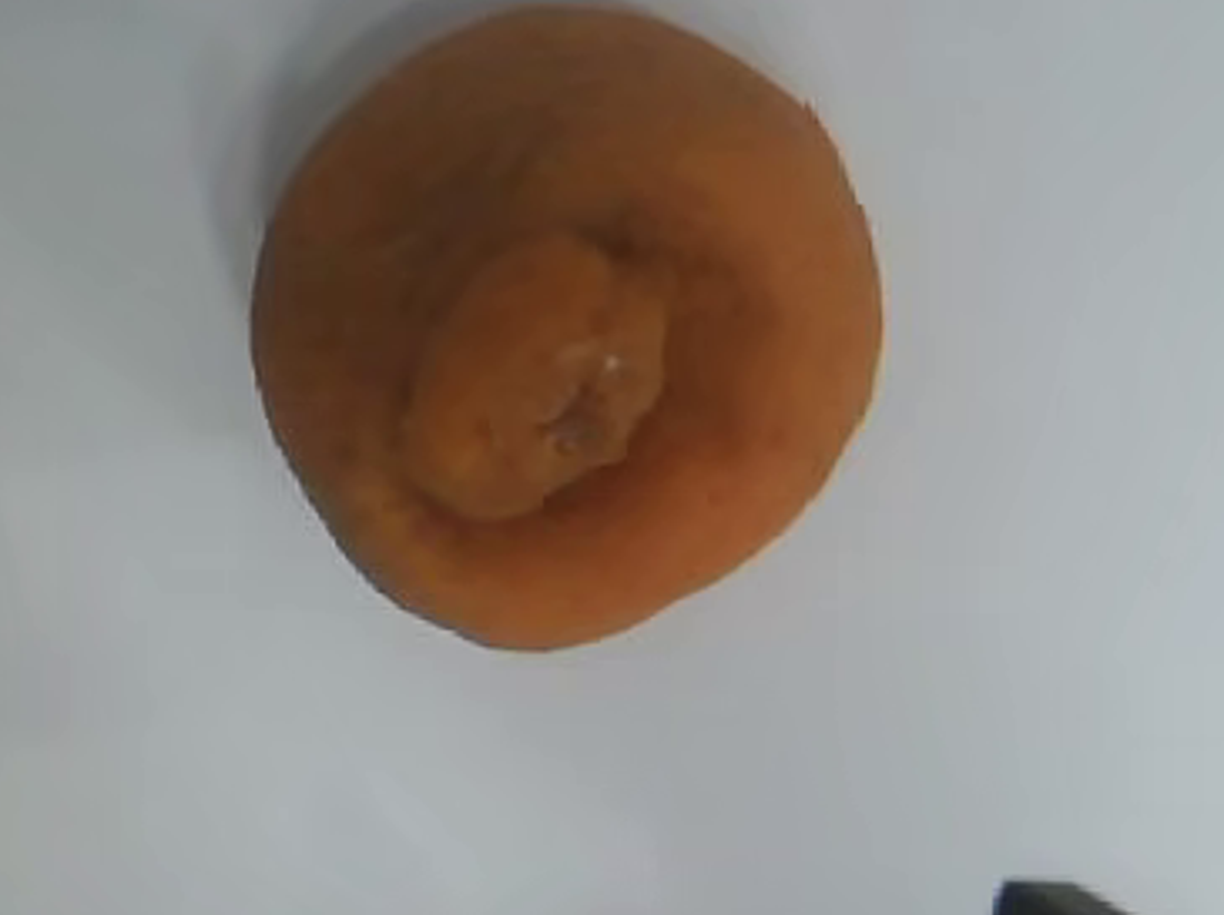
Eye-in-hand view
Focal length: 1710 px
1. What is the depth value of the orange at pixel <568, 323> (cm)?
~19.3 cm
2. More than 4 cm wide: is that true of the orange at pixel <568, 323>? Reply YES or NO.
YES
